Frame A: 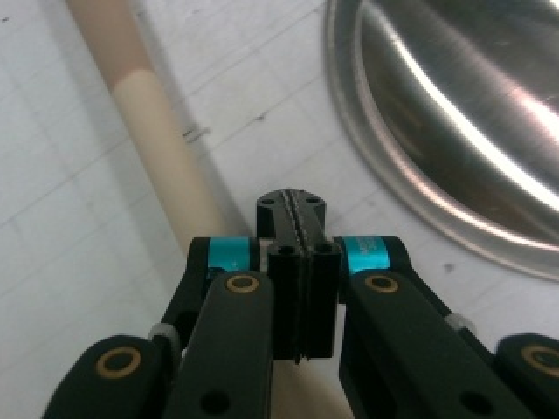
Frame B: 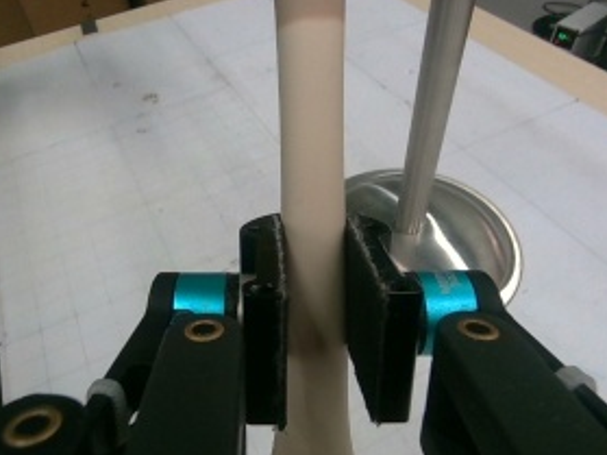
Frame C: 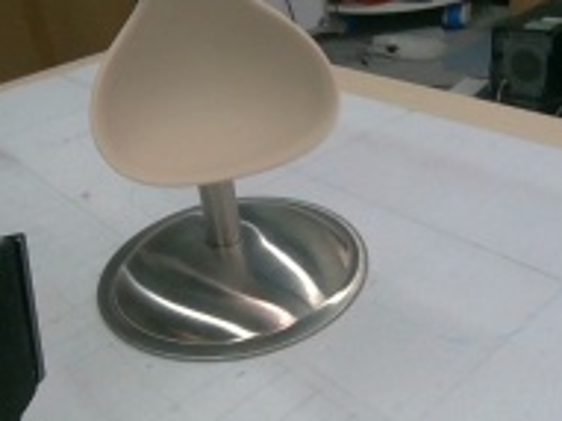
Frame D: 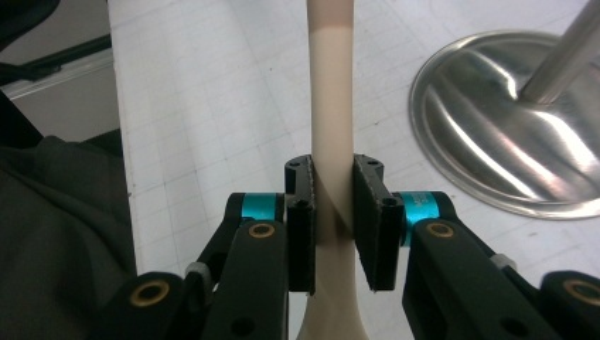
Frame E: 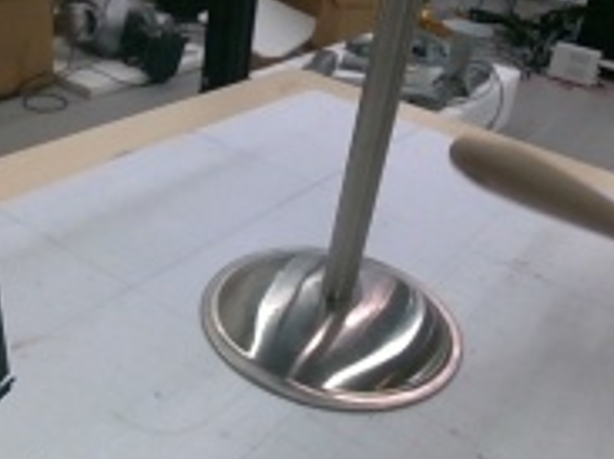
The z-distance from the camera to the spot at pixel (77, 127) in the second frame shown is 44.0 centimeters.
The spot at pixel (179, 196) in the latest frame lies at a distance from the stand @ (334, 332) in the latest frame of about 18.6 centimeters.
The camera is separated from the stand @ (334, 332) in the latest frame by 40.3 centimeters.
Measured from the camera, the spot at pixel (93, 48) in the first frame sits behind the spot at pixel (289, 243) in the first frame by 2.9 centimeters.
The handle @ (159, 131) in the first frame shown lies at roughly 9.7 centimeters from the camera.
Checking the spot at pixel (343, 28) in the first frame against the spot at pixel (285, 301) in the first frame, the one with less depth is the spot at pixel (285, 301) in the first frame.
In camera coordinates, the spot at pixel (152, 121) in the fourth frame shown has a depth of 24.5 centimeters.
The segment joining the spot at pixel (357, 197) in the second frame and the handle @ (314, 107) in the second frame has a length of 28.3 centimeters.
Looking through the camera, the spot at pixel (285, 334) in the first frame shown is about 7.4 centimeters away.
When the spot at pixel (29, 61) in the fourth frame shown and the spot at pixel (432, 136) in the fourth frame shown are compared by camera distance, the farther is the spot at pixel (29, 61) in the fourth frame shown.
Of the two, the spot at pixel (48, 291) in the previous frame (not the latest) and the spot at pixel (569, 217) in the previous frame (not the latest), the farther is the spot at pixel (48, 291) in the previous frame (not the latest).
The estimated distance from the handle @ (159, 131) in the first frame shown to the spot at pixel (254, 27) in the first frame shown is 5.3 centimeters.
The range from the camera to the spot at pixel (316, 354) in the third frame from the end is 28.7 centimeters.
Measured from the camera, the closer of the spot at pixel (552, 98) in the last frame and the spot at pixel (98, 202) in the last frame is the spot at pixel (98, 202) in the last frame.
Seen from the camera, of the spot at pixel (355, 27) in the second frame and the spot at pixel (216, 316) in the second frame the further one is the spot at pixel (355, 27) in the second frame.
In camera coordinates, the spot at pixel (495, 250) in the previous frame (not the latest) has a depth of 17.0 centimeters.
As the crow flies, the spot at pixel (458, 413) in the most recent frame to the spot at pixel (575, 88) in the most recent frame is 326.3 centimeters.
